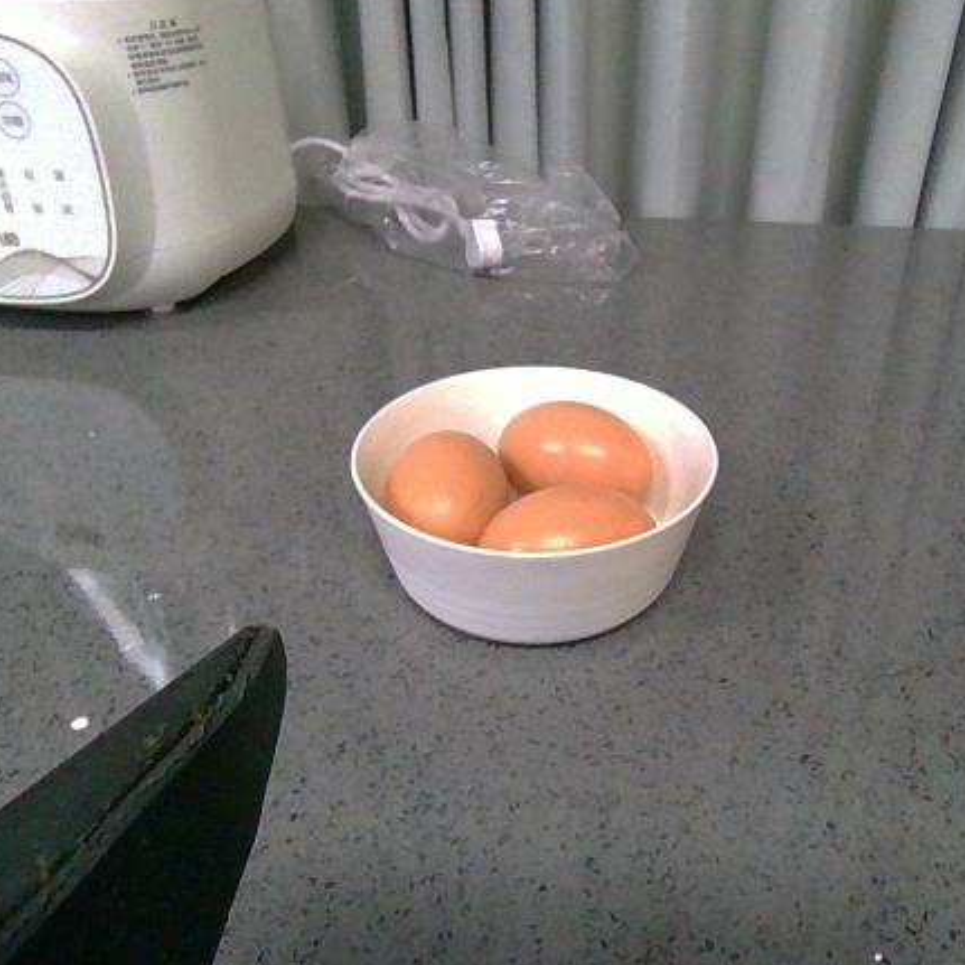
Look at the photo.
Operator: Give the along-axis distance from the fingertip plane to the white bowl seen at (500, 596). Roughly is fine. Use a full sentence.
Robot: Counting only the direction the gripper points, the white bowl is ahead of the jaw tips by 5 inches.
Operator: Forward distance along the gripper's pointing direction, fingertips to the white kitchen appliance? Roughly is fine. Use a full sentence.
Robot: In the gripper's forward direction, the gap from the tips to the white kitchen appliance measures 14 inches.
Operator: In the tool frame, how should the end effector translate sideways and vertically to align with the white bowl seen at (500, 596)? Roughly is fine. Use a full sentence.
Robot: The alignment correction needed for the white bowl seen at (500, 596) in the gripper's frame is 1 inch left and 4 inches down.
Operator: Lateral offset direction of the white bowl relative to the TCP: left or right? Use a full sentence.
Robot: The side of the gripper that the white bowl is on is the left.
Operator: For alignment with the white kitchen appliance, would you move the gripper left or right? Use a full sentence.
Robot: Measured against the claw, the white kitchen appliance lies left.
